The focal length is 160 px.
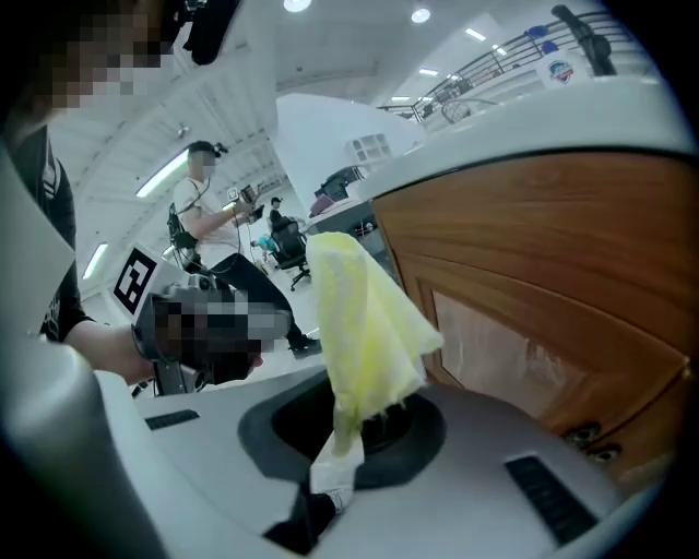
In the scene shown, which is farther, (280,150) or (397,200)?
(280,150)

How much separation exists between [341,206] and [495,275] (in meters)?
0.830

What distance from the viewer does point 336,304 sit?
0.076 m

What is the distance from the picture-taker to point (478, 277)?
11.2 cm

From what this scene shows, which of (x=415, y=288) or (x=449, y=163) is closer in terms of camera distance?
(x=449, y=163)

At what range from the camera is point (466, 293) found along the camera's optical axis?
0.436 feet

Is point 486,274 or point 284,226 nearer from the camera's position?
point 486,274

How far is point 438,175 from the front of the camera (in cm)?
9.8

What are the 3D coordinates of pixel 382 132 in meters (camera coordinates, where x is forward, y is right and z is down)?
(3.080, 0.826, -3.550)

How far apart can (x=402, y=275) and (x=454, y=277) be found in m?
0.104

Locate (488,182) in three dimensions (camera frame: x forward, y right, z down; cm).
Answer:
(6.9, 8.0, -5.7)

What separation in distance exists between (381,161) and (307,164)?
71.25 inches

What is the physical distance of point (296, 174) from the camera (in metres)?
2.569

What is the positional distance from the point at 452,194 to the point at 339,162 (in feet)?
11.680

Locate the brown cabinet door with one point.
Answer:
(525,318)

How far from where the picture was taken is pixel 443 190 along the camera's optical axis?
101 mm

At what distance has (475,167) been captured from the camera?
0.070 m

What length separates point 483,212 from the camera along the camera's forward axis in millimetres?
82
